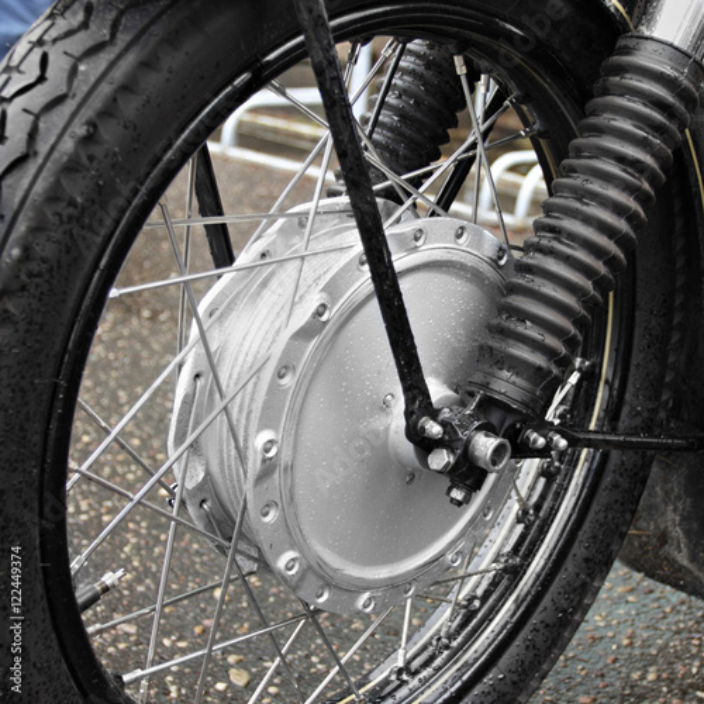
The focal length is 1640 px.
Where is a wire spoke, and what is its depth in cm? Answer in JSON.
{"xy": [203, 332], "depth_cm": 80.8}
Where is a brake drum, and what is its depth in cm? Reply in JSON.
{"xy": [335, 407], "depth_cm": 82.3}
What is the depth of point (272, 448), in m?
0.797
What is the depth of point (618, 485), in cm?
97.3
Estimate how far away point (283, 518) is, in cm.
81.0
